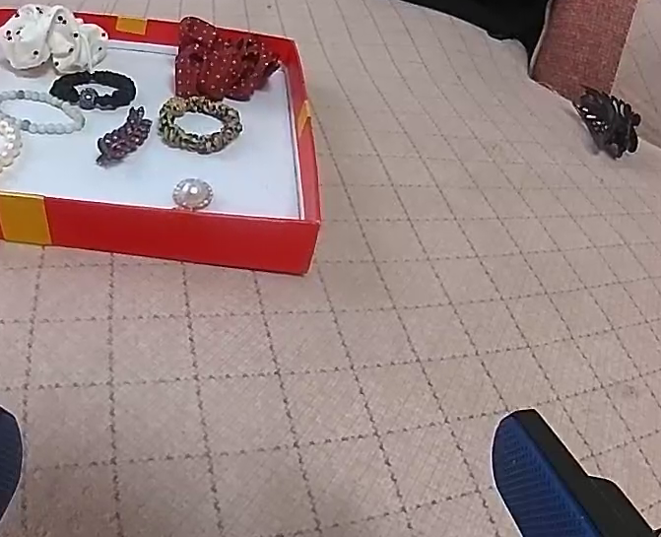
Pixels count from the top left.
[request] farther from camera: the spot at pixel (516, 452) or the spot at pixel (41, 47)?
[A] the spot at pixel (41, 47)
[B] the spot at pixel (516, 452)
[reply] [A]
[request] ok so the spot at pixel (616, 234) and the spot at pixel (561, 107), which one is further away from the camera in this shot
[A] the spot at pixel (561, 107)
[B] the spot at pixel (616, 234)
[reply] [A]
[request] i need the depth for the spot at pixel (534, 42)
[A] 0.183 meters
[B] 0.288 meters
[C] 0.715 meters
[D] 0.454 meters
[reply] [C]
